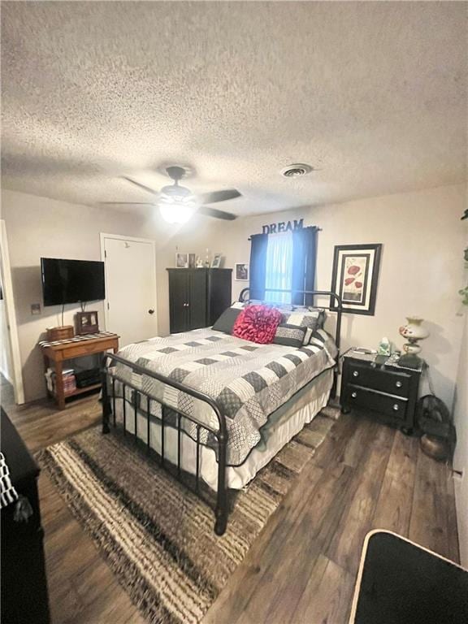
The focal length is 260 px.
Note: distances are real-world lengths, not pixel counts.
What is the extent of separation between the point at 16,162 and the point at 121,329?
244cm

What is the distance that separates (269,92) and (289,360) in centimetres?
190

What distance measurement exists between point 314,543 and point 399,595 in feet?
2.84

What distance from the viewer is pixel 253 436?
1.67 metres

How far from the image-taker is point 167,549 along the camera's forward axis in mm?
1463

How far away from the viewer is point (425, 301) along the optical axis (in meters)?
2.69

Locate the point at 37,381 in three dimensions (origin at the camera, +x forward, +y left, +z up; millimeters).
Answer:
(3150, 2418, -856)

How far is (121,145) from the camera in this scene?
1.79m

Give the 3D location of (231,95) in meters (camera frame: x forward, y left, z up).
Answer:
(1.28, 0.01, 1.08)

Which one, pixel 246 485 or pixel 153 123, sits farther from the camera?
pixel 246 485

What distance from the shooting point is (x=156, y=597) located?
1249mm

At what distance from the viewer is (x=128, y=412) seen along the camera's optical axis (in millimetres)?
2330

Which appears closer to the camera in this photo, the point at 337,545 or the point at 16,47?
the point at 16,47

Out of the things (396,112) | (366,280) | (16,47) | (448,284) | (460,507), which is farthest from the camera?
(366,280)

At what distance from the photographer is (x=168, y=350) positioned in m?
2.39

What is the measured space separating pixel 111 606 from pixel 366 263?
342cm

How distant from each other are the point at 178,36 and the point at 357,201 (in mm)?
2661

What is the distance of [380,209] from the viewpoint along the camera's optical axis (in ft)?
9.45

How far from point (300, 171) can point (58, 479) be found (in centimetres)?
311

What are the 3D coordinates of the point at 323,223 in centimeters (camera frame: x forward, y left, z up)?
(327, -115, 114)

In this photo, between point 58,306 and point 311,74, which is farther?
point 58,306

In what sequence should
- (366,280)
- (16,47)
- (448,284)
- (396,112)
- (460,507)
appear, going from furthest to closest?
(366,280), (448,284), (460,507), (396,112), (16,47)

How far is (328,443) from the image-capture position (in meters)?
2.43
